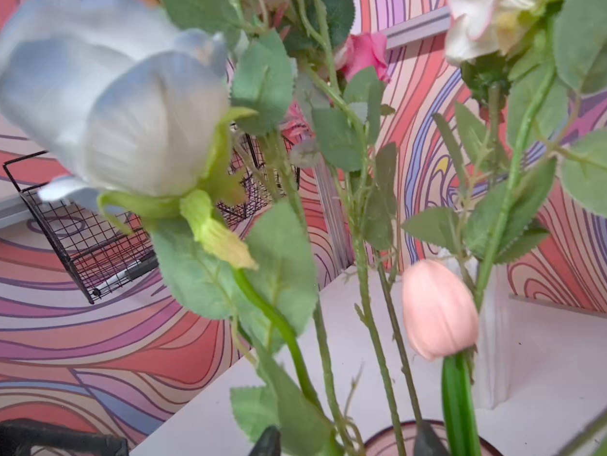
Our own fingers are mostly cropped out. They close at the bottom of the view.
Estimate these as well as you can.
Operator: In the left-right direction, how far is the pale blue rose at (110, 96) from the fingers?
Robot: I'd say 5.8cm left.
Operator: In the left-right direction, how far is the pink tulip bud at (439, 307) from the fingers?
Robot: I'd say 4.6cm right.
Operator: The pink tulip bud at (439, 307) — how far ahead of the fingertips along the approach axis?
Robot: 5.8cm more.
Operator: How far does the hand have to reach forward to get level with the pale blue rose at (110, 96)?
Robot: About 3.1cm, forward only.
